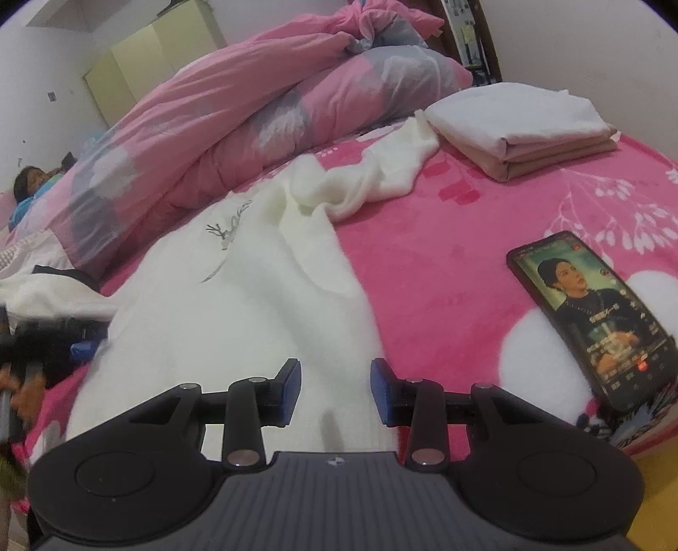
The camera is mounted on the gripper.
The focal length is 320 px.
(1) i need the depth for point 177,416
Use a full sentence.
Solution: The depth of point 177,416 is 70 mm.
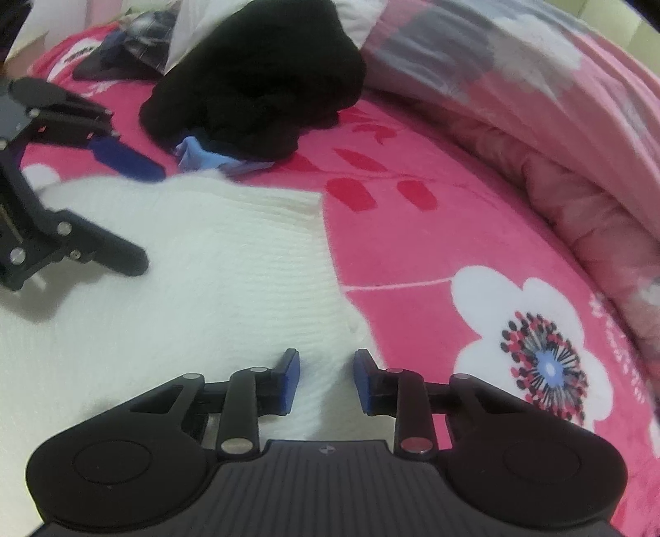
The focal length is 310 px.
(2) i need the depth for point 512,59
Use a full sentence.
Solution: The depth of point 512,59 is 254 mm.
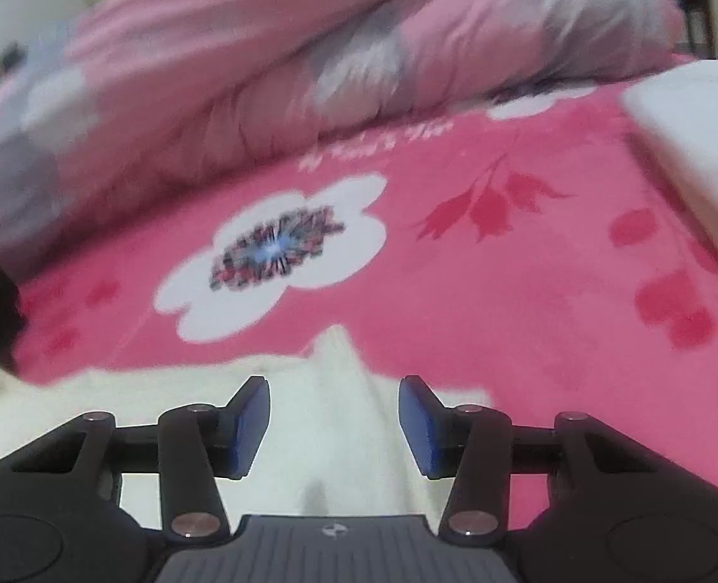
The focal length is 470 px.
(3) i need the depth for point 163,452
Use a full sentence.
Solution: The depth of point 163,452 is 79 mm.
